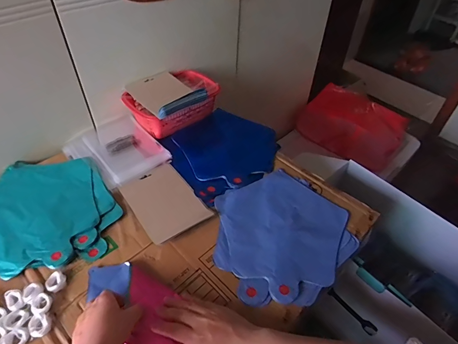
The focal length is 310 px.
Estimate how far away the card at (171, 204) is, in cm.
58.8
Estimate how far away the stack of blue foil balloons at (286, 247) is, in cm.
55.6
